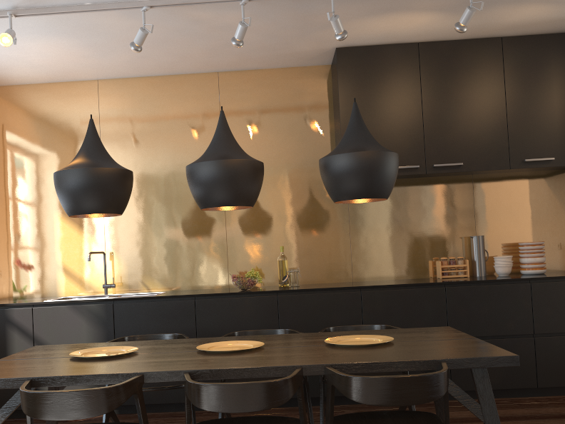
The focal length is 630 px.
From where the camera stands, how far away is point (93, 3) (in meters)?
3.95

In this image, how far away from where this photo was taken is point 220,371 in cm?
268

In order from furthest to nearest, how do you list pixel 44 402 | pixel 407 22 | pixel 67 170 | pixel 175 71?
pixel 175 71 → pixel 407 22 → pixel 67 170 → pixel 44 402

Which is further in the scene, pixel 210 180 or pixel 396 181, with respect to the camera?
pixel 396 181

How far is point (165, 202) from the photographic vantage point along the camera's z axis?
5503mm

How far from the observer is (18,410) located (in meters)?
4.72

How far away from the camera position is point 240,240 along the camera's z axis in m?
5.48

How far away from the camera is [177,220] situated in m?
5.49

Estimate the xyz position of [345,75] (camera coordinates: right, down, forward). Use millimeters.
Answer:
(500, -1086, 5104)

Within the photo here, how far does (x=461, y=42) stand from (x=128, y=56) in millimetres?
2642

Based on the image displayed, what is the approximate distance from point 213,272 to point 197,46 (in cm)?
189

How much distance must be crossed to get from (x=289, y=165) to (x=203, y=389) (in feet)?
10.9

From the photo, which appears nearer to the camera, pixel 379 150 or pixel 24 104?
pixel 379 150

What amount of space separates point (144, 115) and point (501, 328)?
3.42 metres

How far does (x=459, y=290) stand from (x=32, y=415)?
130 inches

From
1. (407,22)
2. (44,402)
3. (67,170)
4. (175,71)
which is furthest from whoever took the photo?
(175,71)

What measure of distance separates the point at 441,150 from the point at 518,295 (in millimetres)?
1247

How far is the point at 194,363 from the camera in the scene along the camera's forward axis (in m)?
2.84

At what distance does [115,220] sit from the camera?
5.49 meters

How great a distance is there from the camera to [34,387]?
267cm

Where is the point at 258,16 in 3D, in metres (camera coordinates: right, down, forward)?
(-0.17, -1.33, 4.36)

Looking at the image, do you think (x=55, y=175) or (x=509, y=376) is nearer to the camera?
(x=55, y=175)

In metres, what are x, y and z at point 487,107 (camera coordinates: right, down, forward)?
(1.61, -0.82, 5.09)
